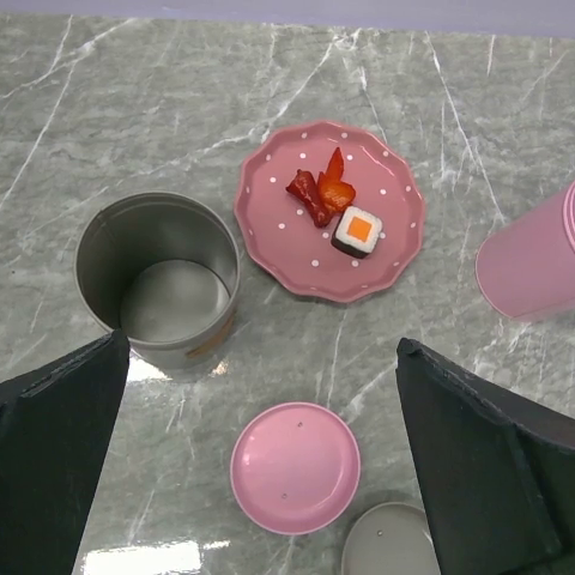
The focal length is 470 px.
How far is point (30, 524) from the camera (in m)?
0.093
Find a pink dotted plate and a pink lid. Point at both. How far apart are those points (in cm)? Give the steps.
Pink dotted plate: pixel (282, 246), depth ≈ 47.1 cm
Pink lid: pixel (295, 467), depth ≈ 42.2 cm
Offset in the image plane ≈ 20.5 cm
Depth offset = 47.1 - 42.2 = 4.9 cm
Distance = sqrt(offset in the image plane^2 + depth offset^2) = sqrt(20.5^2 + 4.9^2) = 21.1 cm
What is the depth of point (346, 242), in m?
0.459
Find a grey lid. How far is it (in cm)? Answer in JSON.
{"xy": [389, 542], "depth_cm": 41.7}
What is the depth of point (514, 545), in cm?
7.5
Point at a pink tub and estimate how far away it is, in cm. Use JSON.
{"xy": [563, 252], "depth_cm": 38.2}
